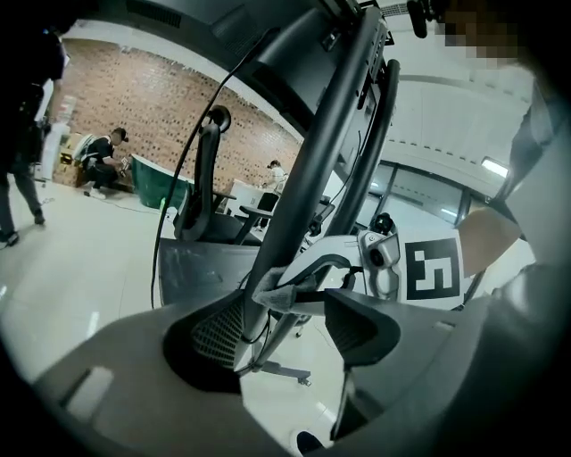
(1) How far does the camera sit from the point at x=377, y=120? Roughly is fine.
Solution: About 1 ft
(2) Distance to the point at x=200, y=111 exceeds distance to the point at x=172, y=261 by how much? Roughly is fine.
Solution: About 5 ft
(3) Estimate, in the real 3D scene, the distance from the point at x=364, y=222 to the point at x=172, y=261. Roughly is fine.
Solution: About 11 ft
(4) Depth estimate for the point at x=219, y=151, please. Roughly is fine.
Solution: About 8 ft
